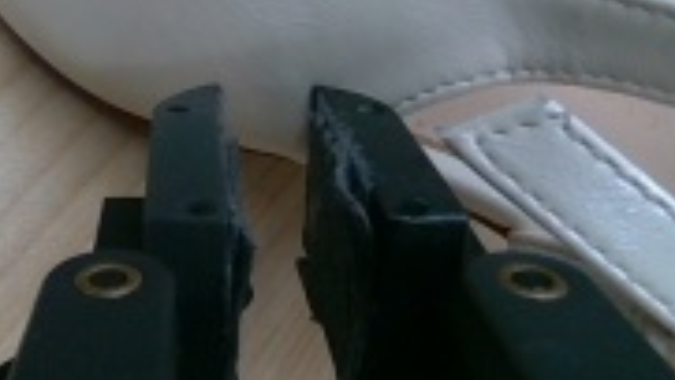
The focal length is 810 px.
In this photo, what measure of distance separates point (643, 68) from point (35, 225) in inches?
3.25

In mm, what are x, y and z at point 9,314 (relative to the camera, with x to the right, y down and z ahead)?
(-47, 18, 110)

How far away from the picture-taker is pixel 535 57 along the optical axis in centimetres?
9.0

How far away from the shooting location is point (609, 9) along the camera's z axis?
0.087 metres

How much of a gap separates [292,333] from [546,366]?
0.247 ft

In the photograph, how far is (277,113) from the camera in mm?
97

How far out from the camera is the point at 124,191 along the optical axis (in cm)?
12.7

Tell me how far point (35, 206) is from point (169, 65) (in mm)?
37

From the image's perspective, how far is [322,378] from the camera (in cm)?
13.8

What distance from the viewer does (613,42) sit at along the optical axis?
0.289 ft

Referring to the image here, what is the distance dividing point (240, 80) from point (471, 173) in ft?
0.093

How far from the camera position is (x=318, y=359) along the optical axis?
13.8cm

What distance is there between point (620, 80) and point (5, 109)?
8.5 cm

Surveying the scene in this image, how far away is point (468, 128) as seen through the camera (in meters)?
0.096

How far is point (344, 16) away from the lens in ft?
0.291

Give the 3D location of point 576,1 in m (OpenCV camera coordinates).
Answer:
(0.024, -0.019, 0.087)

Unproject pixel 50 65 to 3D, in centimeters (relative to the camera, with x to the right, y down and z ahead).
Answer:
(-4.7, -2.0, 12.6)
